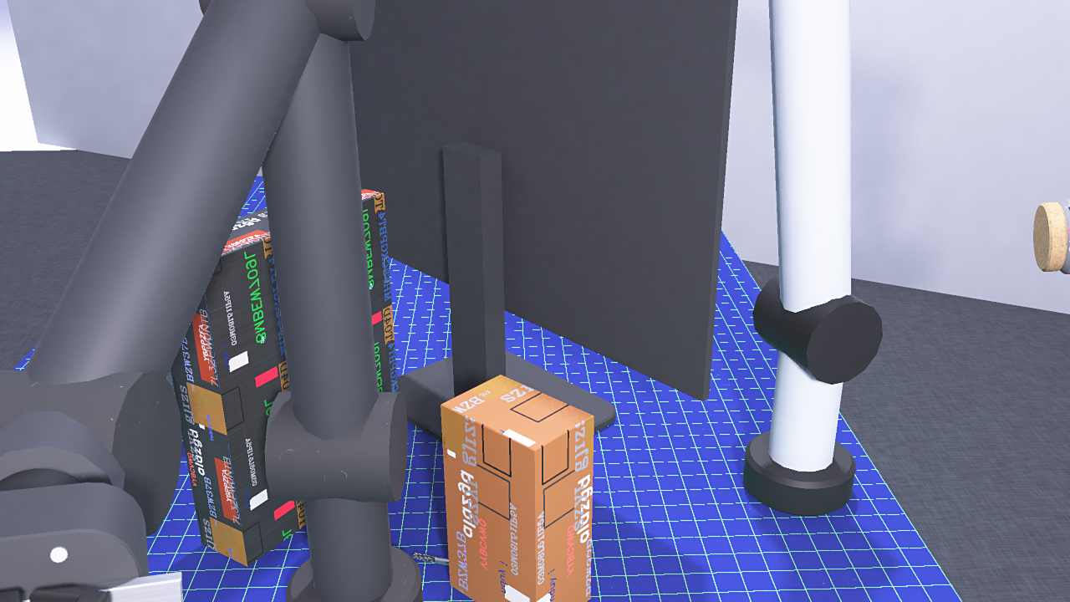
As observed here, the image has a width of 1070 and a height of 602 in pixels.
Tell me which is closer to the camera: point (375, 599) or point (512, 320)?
point (375, 599)

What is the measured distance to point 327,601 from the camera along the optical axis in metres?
0.694

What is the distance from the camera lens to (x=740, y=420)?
991 mm

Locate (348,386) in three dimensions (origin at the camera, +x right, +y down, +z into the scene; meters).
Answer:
(-0.120, 0.055, 0.624)

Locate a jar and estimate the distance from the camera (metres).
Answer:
[1052, 237], 0.897 metres

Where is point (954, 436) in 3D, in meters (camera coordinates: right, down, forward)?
(1.095, 0.353, 2.534)

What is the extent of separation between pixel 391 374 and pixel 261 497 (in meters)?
0.169

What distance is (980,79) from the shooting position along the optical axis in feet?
10.163

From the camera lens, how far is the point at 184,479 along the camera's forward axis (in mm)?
900

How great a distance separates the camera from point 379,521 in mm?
680

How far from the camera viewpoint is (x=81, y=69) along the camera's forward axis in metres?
5.036

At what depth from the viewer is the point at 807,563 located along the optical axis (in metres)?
0.784

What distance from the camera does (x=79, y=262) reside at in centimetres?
45.5

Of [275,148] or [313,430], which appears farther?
[313,430]

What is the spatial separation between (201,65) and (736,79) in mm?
3179

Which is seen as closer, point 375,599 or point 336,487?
point 336,487

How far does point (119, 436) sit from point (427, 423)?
1.867ft

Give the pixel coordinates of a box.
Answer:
[517, 494]

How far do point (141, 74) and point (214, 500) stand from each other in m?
4.596
